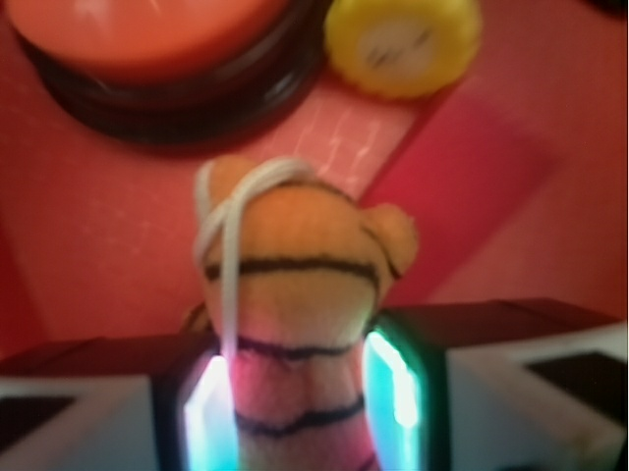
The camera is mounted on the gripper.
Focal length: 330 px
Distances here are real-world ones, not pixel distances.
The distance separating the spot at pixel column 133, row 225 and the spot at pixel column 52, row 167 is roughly 3.2 centimetres.
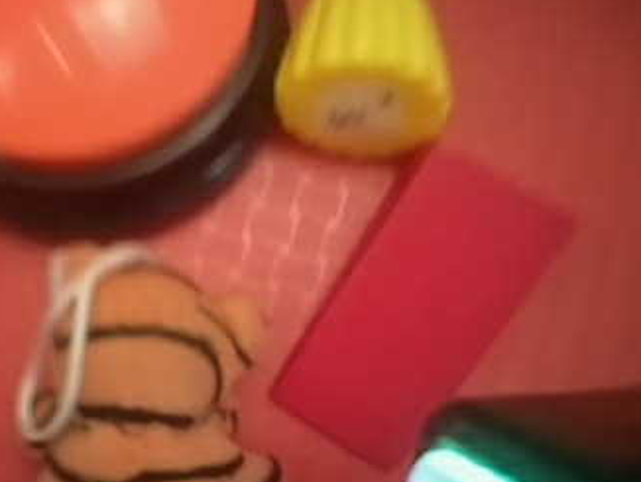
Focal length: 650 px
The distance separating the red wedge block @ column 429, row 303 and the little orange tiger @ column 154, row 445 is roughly 5.8 centimetres.
